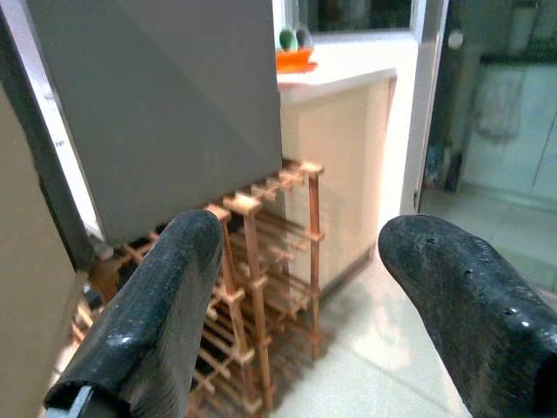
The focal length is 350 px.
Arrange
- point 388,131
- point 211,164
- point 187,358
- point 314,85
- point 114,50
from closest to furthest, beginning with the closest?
point 187,358 → point 114,50 → point 211,164 → point 314,85 → point 388,131

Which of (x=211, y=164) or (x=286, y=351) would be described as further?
(x=286, y=351)

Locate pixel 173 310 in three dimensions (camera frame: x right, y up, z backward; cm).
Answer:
(-2.0, -2.0, -6.6)

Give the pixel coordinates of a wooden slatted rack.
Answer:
(261, 287)

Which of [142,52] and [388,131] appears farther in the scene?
[388,131]

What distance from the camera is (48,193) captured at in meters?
0.444

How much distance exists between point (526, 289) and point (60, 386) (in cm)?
8.1

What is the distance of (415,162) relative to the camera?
111.3 cm

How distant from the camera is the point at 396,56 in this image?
3.305 ft

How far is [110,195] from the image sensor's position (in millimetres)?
493

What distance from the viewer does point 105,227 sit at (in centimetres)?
50.1

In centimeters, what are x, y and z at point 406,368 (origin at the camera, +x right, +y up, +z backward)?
(34.6, -44.1, -94.6)

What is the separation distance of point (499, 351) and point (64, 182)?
1.640 feet

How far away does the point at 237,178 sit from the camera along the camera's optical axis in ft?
2.133

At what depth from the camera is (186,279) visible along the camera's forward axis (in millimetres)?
73

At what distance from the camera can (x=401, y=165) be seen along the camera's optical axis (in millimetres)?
1100

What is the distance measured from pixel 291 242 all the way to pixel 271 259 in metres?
0.078

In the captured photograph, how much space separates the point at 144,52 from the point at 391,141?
821mm
